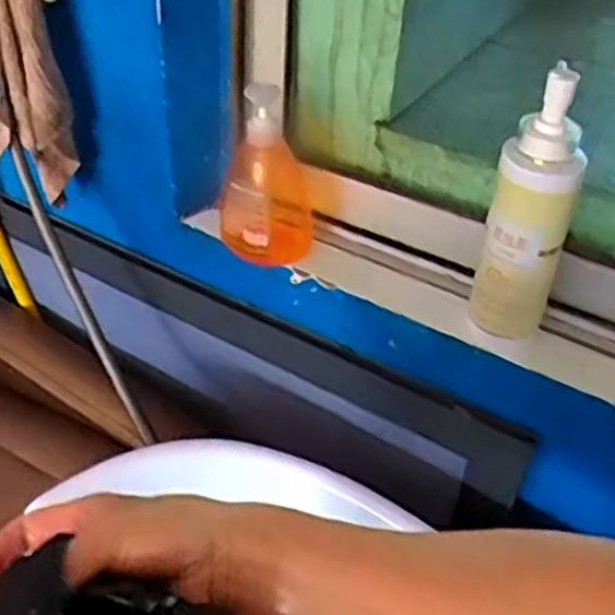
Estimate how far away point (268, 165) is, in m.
0.699
